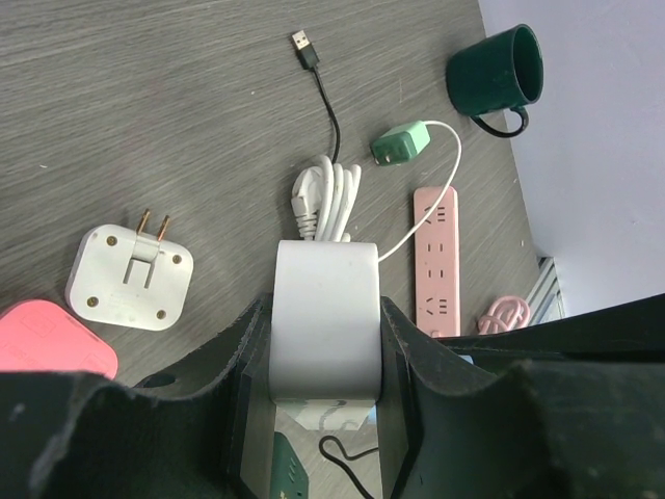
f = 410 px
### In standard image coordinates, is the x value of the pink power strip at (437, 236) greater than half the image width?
yes

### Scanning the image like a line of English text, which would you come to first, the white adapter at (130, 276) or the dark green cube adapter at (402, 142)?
the white adapter

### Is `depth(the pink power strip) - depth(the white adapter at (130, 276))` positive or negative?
positive

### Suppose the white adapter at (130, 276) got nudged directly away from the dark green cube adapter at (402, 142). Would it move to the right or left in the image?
left

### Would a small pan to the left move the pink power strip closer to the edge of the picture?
yes

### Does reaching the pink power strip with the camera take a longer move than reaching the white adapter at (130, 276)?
yes

